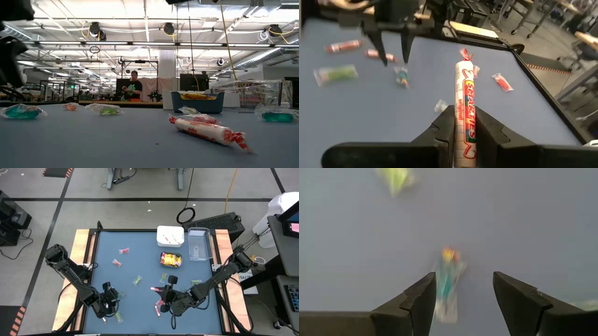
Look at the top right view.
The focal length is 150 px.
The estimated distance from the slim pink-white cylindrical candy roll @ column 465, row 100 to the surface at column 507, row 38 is 134in.
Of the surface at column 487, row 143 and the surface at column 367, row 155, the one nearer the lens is the surface at column 367, row 155.
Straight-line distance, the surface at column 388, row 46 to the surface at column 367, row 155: 18in.
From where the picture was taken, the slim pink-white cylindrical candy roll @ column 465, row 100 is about 3in away.
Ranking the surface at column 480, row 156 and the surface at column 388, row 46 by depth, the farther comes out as the surface at column 388, row 46.
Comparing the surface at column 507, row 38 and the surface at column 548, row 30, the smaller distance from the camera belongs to the surface at column 507, row 38.
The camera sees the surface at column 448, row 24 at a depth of 24in.
